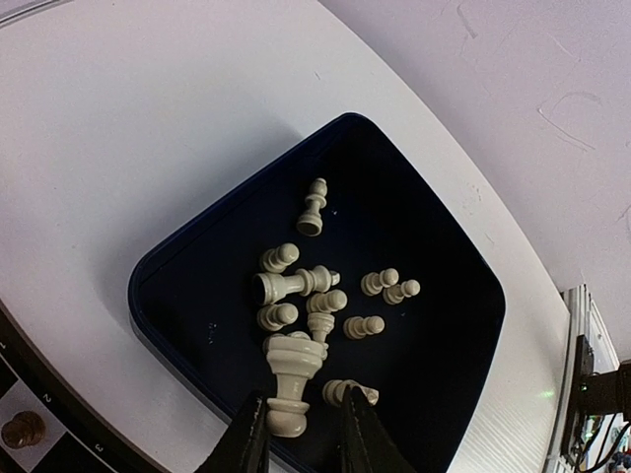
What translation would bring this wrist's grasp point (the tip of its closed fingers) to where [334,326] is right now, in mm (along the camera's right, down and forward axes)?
(18, 8, 114)

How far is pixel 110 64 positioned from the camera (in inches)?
7.78

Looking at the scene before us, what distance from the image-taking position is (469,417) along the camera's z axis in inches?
6.22

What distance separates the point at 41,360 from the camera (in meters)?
0.11

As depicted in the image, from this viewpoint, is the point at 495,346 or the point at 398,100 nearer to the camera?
the point at 495,346

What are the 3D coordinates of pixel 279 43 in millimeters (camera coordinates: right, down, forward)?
(-27, -185, 296)

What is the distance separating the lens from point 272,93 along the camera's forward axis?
0.26 metres

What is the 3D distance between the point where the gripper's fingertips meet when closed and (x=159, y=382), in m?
0.09

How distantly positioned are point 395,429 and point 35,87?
0.34m

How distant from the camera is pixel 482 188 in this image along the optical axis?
0.38 m

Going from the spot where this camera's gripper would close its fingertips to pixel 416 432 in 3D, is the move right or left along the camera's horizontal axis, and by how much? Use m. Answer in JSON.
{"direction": "right", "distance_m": 0.070}

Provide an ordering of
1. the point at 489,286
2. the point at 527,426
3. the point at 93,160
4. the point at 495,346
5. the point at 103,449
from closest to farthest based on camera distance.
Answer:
1. the point at 103,449
2. the point at 93,160
3. the point at 495,346
4. the point at 489,286
5. the point at 527,426

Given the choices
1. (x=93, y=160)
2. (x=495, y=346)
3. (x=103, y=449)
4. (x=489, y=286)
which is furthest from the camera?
(x=489, y=286)

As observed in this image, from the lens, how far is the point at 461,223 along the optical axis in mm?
328

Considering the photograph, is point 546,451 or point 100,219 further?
point 546,451

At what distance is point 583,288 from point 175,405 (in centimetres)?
59.7

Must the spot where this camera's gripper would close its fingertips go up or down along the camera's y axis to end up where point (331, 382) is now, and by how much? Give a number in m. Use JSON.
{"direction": "down", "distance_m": 0.037}

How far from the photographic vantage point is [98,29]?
202mm

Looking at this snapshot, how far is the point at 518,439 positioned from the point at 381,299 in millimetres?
243

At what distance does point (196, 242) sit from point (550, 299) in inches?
18.72

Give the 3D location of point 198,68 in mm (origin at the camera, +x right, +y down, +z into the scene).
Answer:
(-85, -129, 236)

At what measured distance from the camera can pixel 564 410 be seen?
0.31m

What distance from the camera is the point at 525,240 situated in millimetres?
404

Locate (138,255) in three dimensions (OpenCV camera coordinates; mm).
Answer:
(-91, 13, 166)

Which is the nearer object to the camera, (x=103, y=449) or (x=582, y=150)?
(x=103, y=449)

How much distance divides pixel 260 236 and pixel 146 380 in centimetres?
10.8

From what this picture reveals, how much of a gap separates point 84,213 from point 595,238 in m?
0.59
